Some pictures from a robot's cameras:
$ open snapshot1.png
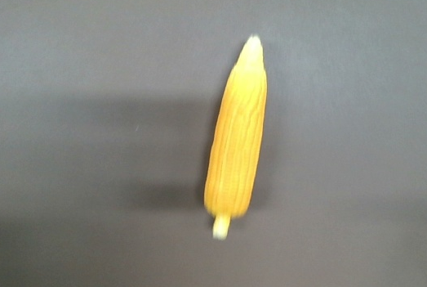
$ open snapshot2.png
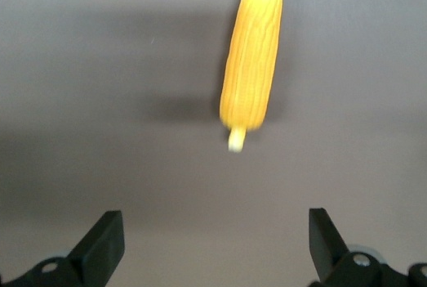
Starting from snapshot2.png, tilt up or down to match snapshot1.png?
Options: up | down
up
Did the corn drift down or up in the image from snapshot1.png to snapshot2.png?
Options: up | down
up
